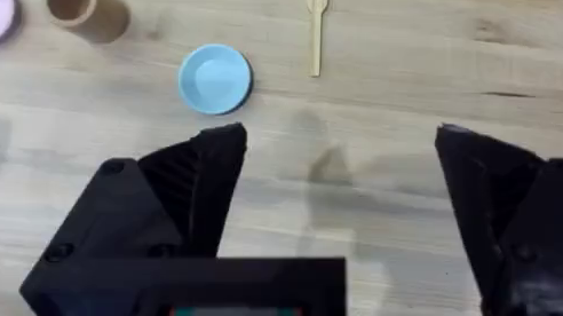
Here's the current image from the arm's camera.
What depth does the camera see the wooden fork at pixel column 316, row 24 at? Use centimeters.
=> about 47.2 cm
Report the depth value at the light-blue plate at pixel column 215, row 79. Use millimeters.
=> about 463 mm
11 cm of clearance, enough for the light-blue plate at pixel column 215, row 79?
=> yes
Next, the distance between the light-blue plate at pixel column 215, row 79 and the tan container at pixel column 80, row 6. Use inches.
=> about 6.6 in
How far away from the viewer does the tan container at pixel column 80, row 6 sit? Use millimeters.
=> about 458 mm
